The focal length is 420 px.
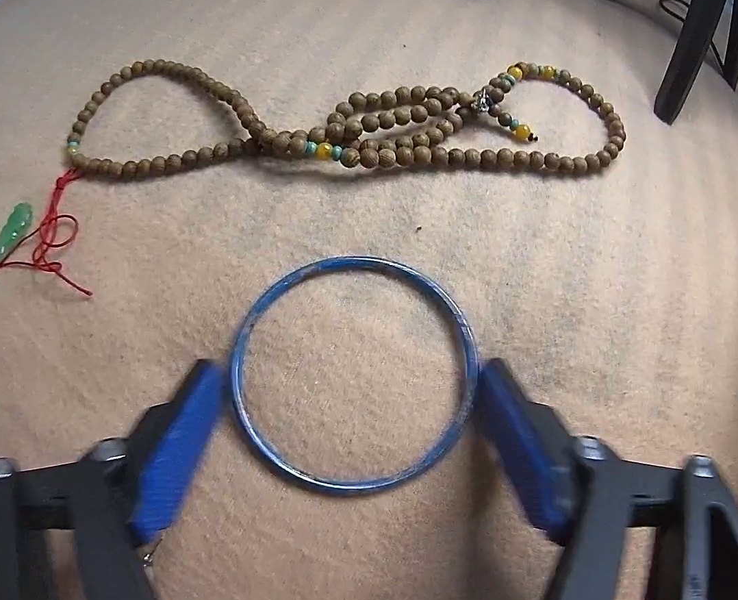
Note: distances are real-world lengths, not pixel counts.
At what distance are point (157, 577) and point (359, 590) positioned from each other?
5.9 centimetres

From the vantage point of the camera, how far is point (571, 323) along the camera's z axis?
0.124 metres

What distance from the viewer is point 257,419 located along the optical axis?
4.43 inches

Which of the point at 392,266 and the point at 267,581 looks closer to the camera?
the point at 267,581

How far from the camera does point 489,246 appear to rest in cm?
13.3

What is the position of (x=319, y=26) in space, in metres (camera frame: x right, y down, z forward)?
(-0.024, -0.134, 0.175)

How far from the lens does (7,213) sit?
136 mm

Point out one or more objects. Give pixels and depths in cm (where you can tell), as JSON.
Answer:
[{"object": "long brown bead necklace", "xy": [359, 133]}, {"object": "green pendant", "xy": [11, 230], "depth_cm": 13.1}, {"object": "blue bangle", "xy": [354, 373]}]

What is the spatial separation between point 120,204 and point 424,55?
146 millimetres

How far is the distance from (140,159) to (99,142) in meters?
0.030

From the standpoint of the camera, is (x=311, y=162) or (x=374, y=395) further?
(x=311, y=162)

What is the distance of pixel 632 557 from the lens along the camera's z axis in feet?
0.313

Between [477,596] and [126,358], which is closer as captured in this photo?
[477,596]

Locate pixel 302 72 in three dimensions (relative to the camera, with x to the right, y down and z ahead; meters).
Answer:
(-0.029, -0.098, 0.162)

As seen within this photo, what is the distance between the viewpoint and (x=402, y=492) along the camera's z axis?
10.6 cm

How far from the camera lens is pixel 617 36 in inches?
7.37

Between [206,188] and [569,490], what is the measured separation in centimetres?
14.2

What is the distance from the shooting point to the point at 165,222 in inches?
5.29
